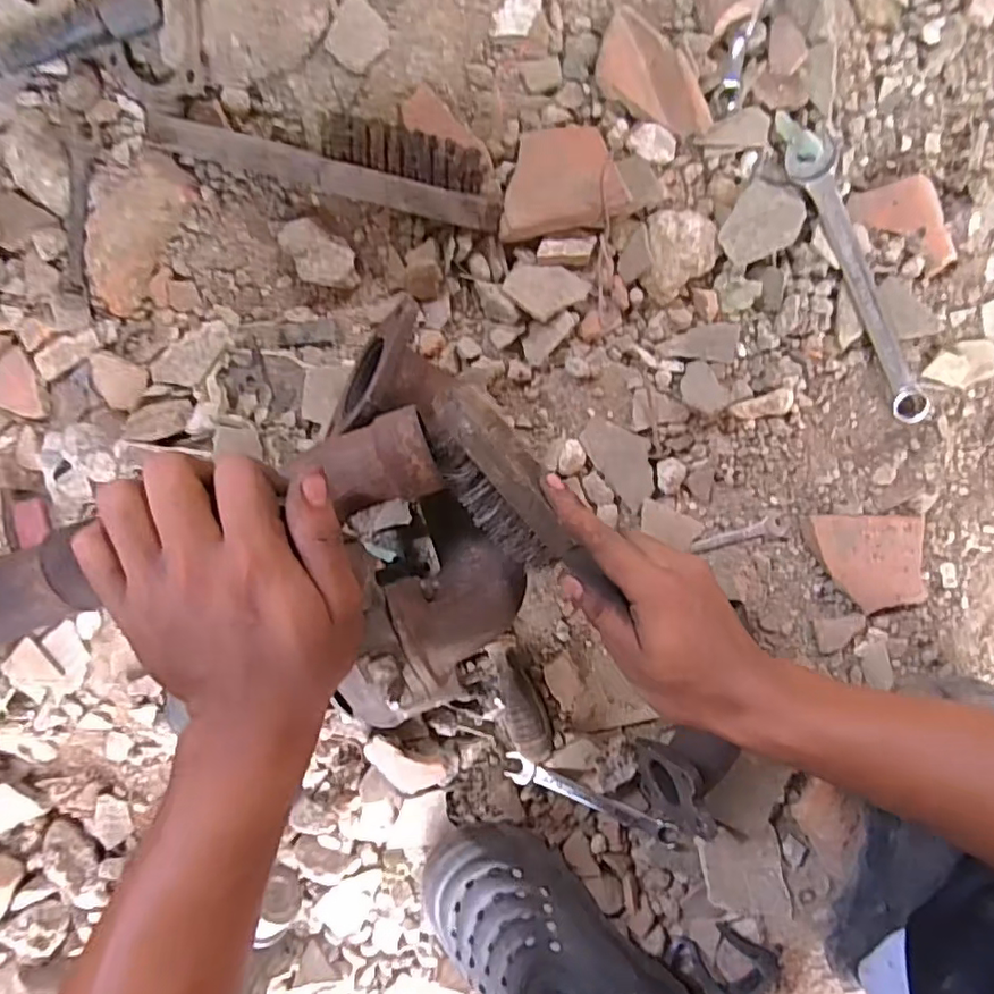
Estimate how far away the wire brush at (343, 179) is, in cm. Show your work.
Opposite edges: (146, 130), (498, 220)
Real size across the line of sight ≈ 24.5 cm
Size in the image = √((498 - 146)² + (220 - 130)²) = 363 px
Focal length ≈ 650 px
Depth = focal length · real size / size in the image = 650 · 24.5 / 363 = 43.9 cm
